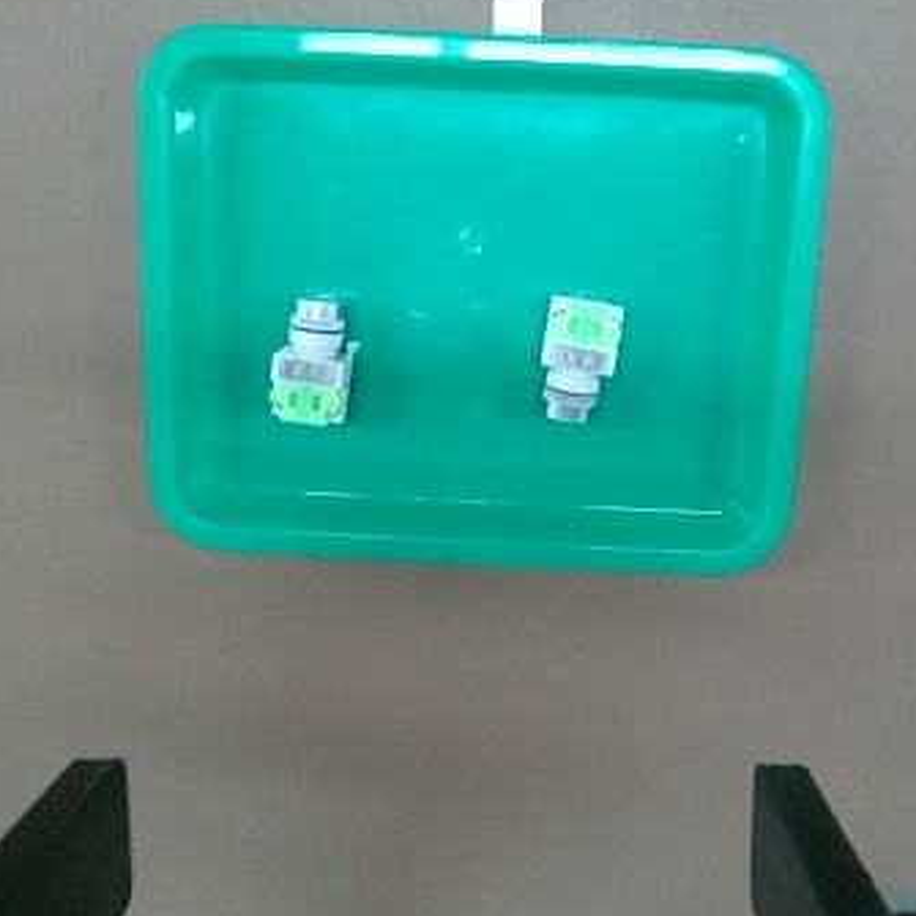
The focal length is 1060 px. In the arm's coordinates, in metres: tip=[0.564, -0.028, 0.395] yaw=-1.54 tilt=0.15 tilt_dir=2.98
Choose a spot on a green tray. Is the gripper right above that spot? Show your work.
Green tray: pixel (433, 181)
Where the gripper would land: (513, 327)
Error right in the picture: about -0.040 m
Error up in the picture: about 0.075 m
Picture right, in the arm's axes = (cos(yaw), sin(yaw)) = (cos(-1.54), sin(-1.54)) = (0.031, -1.000)
Picture up, in the arm's axes = (-sin(yaw), cos(yaw)) = (1.000, 0.031)
Move = error right * picture right + error up * picture up = -0.040 * (0.031, -1.000) + 0.075 * (1.000, 0.031) = (0.074, 0.042) m
Target = tip + move = (0.564, -0.028) + (0.074, 0.042) = (0.638, 0.014) m
Length of the move = sqrt(0.074^2 + 0.042^2) = 0.085 m
Lined up (within 0.02 m)? 0.085 >= 0.02, so no
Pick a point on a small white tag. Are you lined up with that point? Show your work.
Small white tag: pixel (518, 12)
Where the gripper would land: (513, 327)
Error right in the picture: about 0.006 m
Error up in the picture: about 0.157 m
Picture right, in the arm's axes = (cos(yaw), sin(yaw)) = (cos(-1.54), sin(-1.54)) = (0.031, -1.000)
Picture up, in the arm's axes = (-sin(yaw), cos(yaw)) = (1.000, 0.031)
Move = error right * picture right + error up * picture up = 0.006 * (0.031, -1.000) + 0.157 * (1.000, 0.031) = (0.157, -0.001) m
Target = tip + move = (0.564, -0.028) + (0.157, -0.001) = (0.721, -0.029) m
Length of the move = sqrt(0.157^2 + (-0.001)^2) = 0.157 m
Lined up (within 0.02 m)? 0.157 >= 0.02, so no
